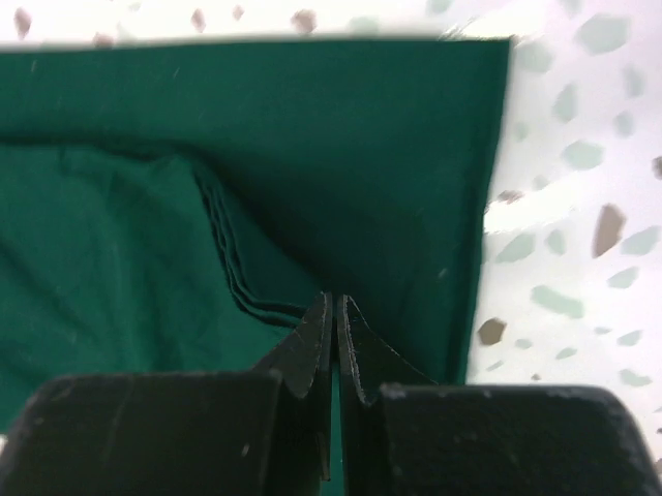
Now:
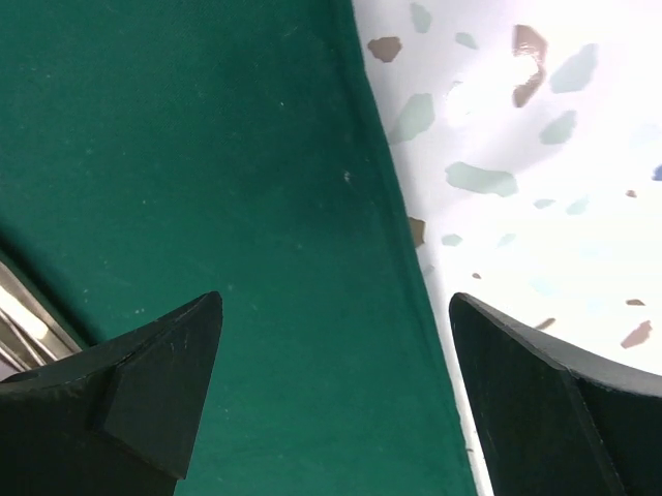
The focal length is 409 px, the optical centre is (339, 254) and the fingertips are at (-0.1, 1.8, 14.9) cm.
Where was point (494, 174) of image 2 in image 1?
[569, 300]
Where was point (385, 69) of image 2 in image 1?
[505, 208]
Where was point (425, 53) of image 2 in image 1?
[539, 205]
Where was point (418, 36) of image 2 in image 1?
[534, 192]
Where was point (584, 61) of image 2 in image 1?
[649, 237]
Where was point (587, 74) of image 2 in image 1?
[649, 246]
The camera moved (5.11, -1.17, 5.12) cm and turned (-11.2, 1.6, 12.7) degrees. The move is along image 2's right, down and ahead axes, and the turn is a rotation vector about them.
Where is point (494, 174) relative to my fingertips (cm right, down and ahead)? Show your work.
Match in image 1: (569, 300)
Lens distortion: small
Without the rotation = (569, 300) rotated by (11.2, -1.6, -12.7) degrees = (552, 170)
Shift in x = 552 - 494 = 58 px
Pixels from centre = 552 - 339 = 213 px
Depth = (focal length * move right - pixels from centre * move ahead) / shift = (409 * 5.11 - 213 * 5.12) / 58 = (2089.99 - 1090.56) / 58 = 999.43 / 58 = 17.2 cm
Right of the camera = (x - centre x) * depth / focal length = (494 - 339) * 17.2 / 409 = 6.5 cm
Down from the camera = (y - centre y) * depth / focal length = (174 - 254) * 17.2 / 409 = -3.4 cm
Offset = (right, down, depth) - fingertips = (6.5, -3.4, 17.2) - (-0.1, 1.8, 14.9) = (6.6, -5.2, 2.3) cm
Would closing now pinch that exact spot? no
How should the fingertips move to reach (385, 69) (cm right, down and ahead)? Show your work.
Match in image 1: (505, 208)
Lens distortion: small
Without the rotation = (505, 208) rotated by (11.2, -1.6, -12.7) degrees = (476, 89)
Shift in x = 476 - 385 = 91 px
Pixels from centre = 476 - 339 = 137 px
Depth = (focal length * move right - pixels from centre * move ahead) / shift = (409 * 5.11 - 137 * 5.12) / 91 = (2089.99 - 701.44) / 91 = 1388.55 / 91 = 15.3 cm
Right of the camera = (x - centre x) * depth / focal length = (385 - 339) * 15.3 / 409 = 1.7 cm
Down from the camera = (y - centre y) * depth / focal length = (69 - 254) * 15.3 / 409 = -6.9 cm
Offset = (right, down, depth) - fingertips = (1.7, -6.9, 15.3) - (-0.1, 1.8, 14.9) = (1.8, -8.7, 0.4) cm
Would closing now pinch that exact spot? no
